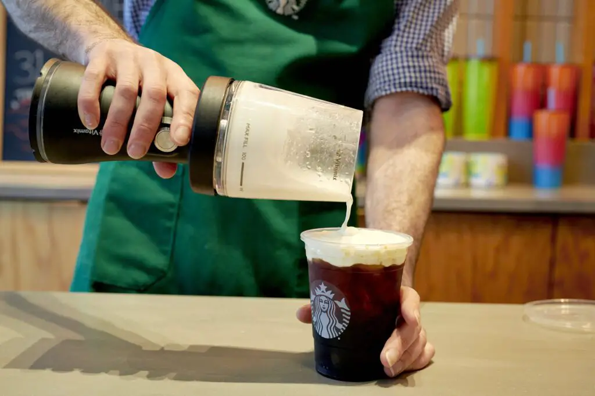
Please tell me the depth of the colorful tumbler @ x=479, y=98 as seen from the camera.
That's 1.97 m.

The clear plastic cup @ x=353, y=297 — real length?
0.13 m, roughly.

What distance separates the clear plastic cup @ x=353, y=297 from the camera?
It's roughly 0.81 m from the lens.

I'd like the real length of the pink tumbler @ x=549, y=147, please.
Looks like 0.15 m.

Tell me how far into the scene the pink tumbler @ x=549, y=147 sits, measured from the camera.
It's 1.91 m away.

